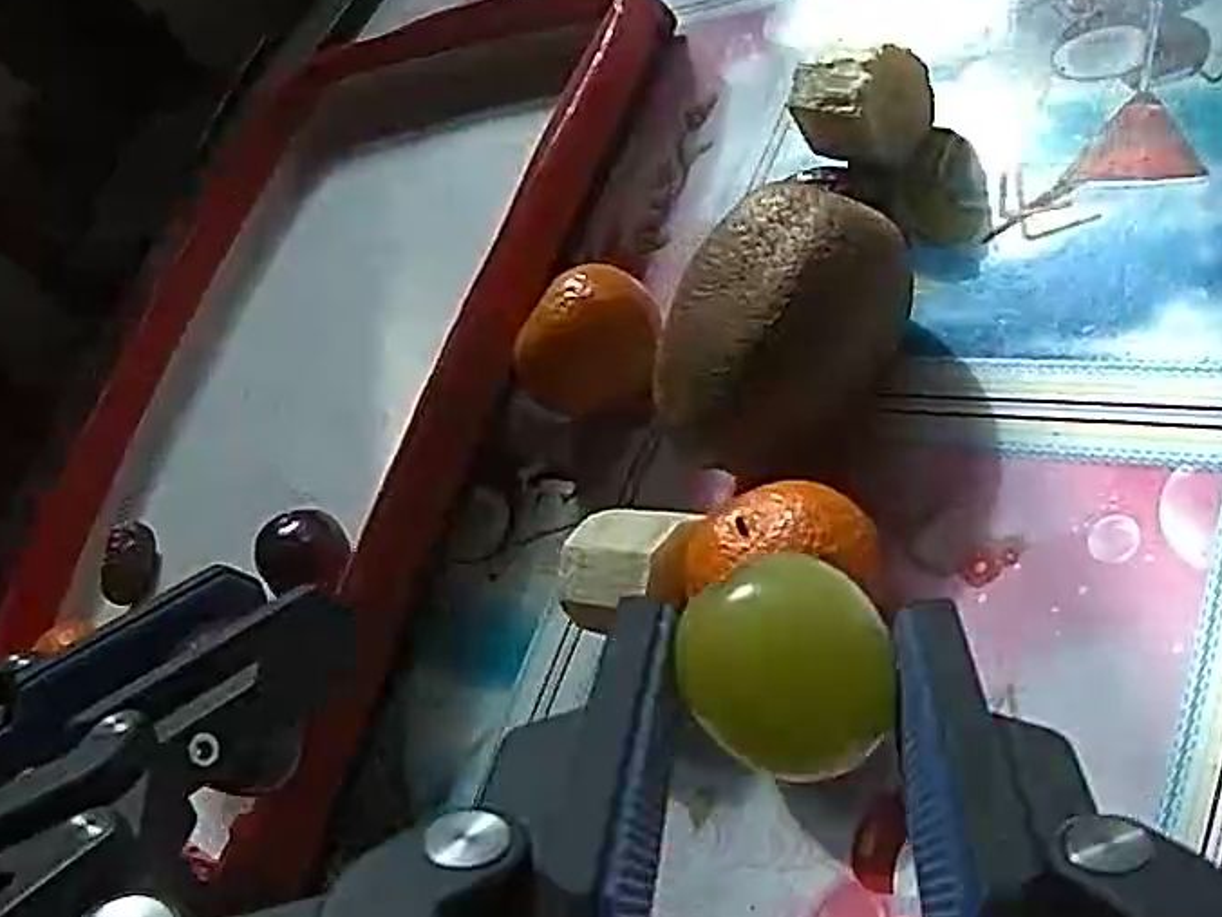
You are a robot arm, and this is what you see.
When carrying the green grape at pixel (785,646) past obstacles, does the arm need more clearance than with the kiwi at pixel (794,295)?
no

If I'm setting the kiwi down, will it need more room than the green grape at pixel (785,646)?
yes

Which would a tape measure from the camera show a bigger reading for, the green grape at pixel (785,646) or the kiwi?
the kiwi

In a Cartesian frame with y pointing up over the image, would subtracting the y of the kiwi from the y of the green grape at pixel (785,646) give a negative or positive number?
negative

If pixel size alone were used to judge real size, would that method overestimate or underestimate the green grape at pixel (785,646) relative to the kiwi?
overestimate

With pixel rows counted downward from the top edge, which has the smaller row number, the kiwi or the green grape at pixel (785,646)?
the kiwi

